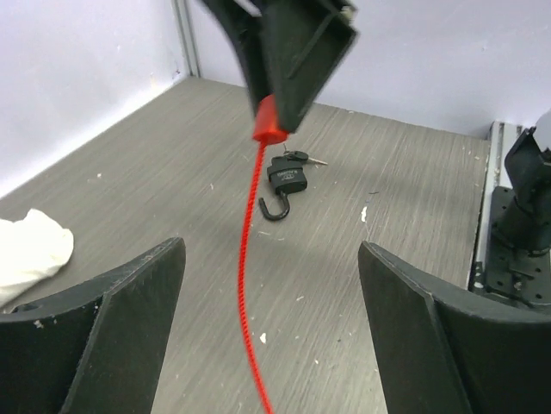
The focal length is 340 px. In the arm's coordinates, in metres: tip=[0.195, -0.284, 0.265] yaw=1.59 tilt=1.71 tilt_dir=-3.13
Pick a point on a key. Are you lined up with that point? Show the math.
Key: pixel (295, 155)
Spot straight below the gripper: below the picture
Offset right in the picture ≈ 0.027 m
Offset up in the picture ≈ 0.392 m
Picture right, in the arm's axes = (cos(yaw), sin(yaw)) = (cos(1.59), sin(1.59)) = (-0.019, 1.000)
Picture up, in the arm's axes = (-sin(yaw), cos(yaw)) = (-1.000, -0.019)
Move = offset right · picture right + offset up · picture up = 0.027 · (-0.019, 1.000) + 0.392 · (-1.000, -0.019) = (-0.393, 0.020) m
New position = tip + move = (0.195, -0.284) + (-0.393, 0.020) = (-0.198, -0.264) m
Length of the move = √((-0.393)² + 0.020²) = 0.394 m
Lined up (within 0.02 m)? 0.394 ≥ 0.02, so no
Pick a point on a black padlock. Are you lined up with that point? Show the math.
Black padlock: pixel (286, 174)
Spot straight below the gripper: below the picture
Offset right in the picture ≈ 0.008 m
Offset up in the picture ≈ 0.328 m
Picture right, in the arm's axes = (cos(yaw), sin(yaw)) = (cos(1.59), sin(1.59)) = (-0.019, 1.000)
Picture up, in the arm's axes = (-sin(yaw), cos(yaw)) = (-1.000, -0.019)
Move = offset right · picture right + offset up · picture up = 0.008 · (-0.019, 1.000) + 0.328 · (-1.000, -0.019) = (-0.328, 0.002) m
New position = tip + move = (0.195, -0.284) + (-0.328, 0.002) = (-0.133, -0.282) m
Length of the move = √((-0.328)² + 0.002²) = 0.328 m
Lined up (within 0.02 m)? 0.328 ≥ 0.02, so no
